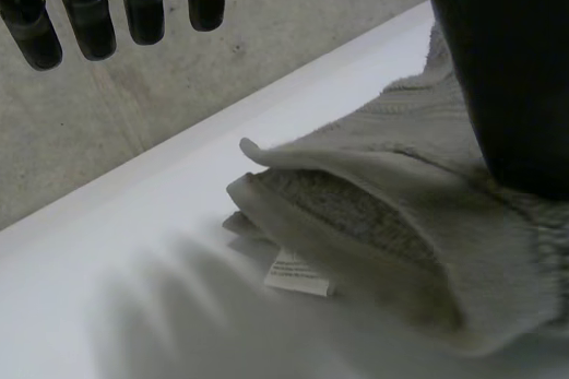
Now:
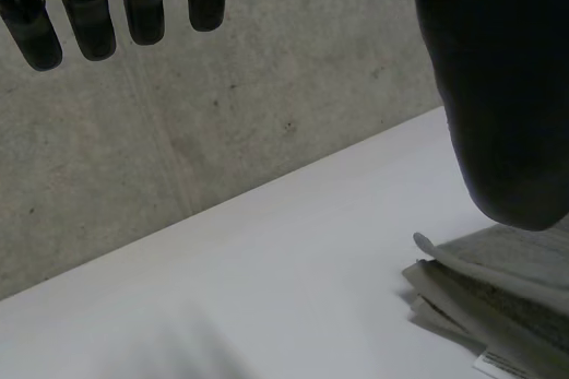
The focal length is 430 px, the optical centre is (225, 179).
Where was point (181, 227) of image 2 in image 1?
[132, 164]
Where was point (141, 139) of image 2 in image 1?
[75, 73]
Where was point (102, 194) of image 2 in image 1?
[39, 138]
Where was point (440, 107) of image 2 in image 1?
[393, 19]
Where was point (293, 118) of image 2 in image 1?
[240, 40]
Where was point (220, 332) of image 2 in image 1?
[165, 238]
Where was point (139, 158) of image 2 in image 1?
[76, 95]
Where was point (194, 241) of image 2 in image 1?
[144, 172]
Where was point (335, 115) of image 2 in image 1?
[285, 34]
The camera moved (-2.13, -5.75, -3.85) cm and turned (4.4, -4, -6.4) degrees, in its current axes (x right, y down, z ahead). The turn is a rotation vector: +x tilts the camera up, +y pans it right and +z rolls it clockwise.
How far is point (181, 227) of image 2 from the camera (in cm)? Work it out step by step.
In image 1: (132, 164)
Lens distortion: small
With the camera's turn undone = (132, 164) rotated by (-4.4, 4, 6.4) degrees = (163, 188)
Disparity in y = 188 − 227 = -39 px
Pixels from centre = 188 − 179 = 9 px
Depth = (focal length × move down − pixels from centre × move ahead) ÷ disparity = (430 × (-5.75) − 9 × (-3.85)) ÷ (-39) = (-2472.5 − (-34.65)) ÷ (-39) = -2437.85 ÷ (-39) = 62.5 cm
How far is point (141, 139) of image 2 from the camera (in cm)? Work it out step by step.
In image 1: (75, 73)
Lens distortion: small
With the camera's turn undone = (75, 73) rotated by (-4.4, 4, 6.4) degrees = (120, 95)
Disparity in y = 95 − 139 = -44 px
Pixels from centre = 95 − 179 = -84 px
Depth = (focal length × move down − pixels from centre × move ahead) ÷ disparity = (430 × (-5.75) − (-84) × (-3.85)) ÷ (-44) = (-2472.5 − 323.4) ÷ (-44) = -2795.9 ÷ (-44) = 63.5 cm
